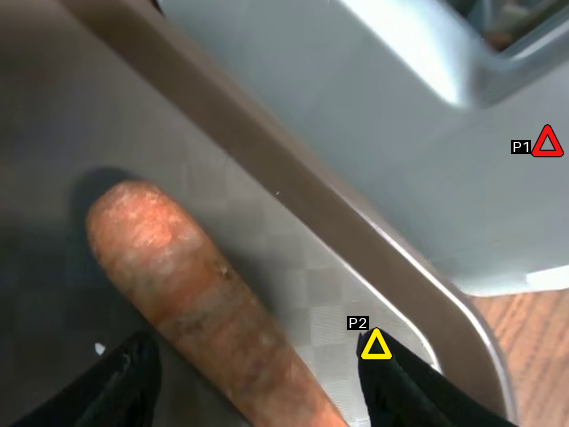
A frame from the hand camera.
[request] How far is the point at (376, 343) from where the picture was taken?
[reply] Approximately 3.4in.
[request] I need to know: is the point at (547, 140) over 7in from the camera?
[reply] no
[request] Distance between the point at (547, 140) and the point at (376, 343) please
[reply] They're about 2.2in apart.
